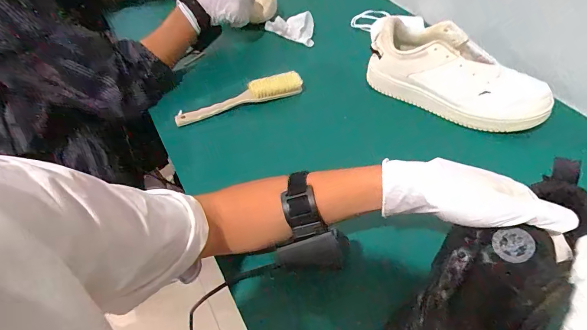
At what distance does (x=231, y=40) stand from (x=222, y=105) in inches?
7.24

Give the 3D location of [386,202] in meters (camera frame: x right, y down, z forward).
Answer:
(0.089, 0.037, 0.328)

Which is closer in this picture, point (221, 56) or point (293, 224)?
point (293, 224)

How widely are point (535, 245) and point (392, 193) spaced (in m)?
0.127

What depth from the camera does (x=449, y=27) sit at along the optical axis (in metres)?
0.510

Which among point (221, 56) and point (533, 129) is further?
point (221, 56)

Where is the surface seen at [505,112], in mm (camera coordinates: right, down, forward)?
(312, -77, 499)

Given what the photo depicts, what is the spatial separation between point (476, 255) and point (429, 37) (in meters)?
0.356

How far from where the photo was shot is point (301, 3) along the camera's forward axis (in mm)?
882

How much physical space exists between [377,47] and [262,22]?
0.300 metres

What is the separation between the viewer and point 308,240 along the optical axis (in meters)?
0.355

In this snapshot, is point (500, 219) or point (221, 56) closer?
point (500, 219)

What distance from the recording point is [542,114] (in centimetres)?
49.3

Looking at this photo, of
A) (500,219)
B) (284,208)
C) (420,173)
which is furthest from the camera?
(284,208)

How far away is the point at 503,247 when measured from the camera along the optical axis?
304 mm

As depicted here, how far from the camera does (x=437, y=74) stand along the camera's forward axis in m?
0.517

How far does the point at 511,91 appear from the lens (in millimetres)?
491

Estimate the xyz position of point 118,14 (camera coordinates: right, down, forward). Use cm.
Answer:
(-45.3, -39.0, 87.7)

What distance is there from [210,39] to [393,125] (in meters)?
0.394

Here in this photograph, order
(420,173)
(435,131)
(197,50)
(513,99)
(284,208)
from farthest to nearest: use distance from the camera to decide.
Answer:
(197,50) → (435,131) → (513,99) → (284,208) → (420,173)

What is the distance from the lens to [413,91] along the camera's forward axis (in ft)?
1.815

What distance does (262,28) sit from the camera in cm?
71.7

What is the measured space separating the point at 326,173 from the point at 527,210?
179mm
